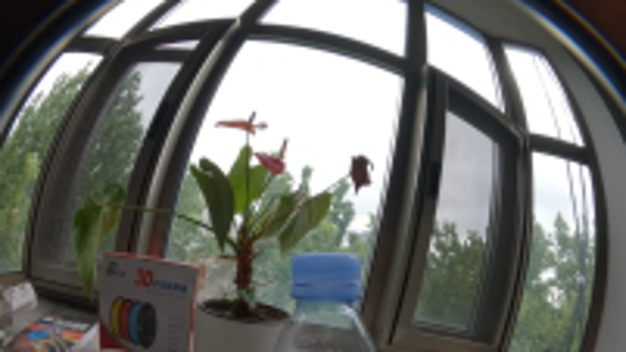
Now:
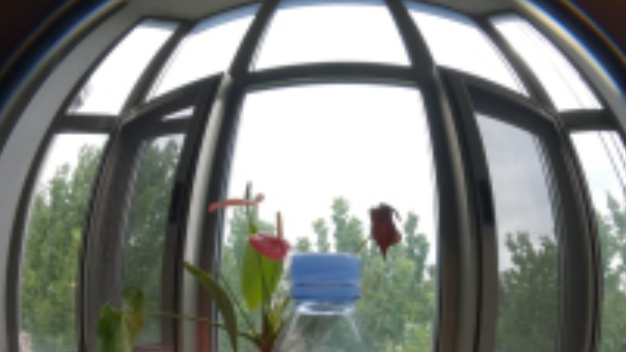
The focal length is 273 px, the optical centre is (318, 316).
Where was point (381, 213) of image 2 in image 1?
[359, 162]
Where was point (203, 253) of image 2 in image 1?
[170, 172]
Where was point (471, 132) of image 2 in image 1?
[438, 125]
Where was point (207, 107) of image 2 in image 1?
[210, 44]
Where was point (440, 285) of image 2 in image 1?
[377, 241]
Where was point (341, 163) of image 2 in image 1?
[315, 119]
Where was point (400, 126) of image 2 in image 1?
[375, 102]
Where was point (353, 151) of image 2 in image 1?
[328, 112]
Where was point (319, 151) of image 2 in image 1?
[298, 104]
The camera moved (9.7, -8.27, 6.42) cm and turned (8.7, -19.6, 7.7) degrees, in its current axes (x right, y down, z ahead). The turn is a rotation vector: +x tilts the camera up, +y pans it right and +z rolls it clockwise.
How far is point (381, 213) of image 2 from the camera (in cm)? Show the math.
Match in image 1: (359, 162)
Lens distortion: too large to triangulate
Estimated depth: about 34.9 cm
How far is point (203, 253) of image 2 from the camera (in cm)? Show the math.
Match in image 1: (170, 172)
Lens distortion: too large to triangulate
Estimated depth: about 72.4 cm
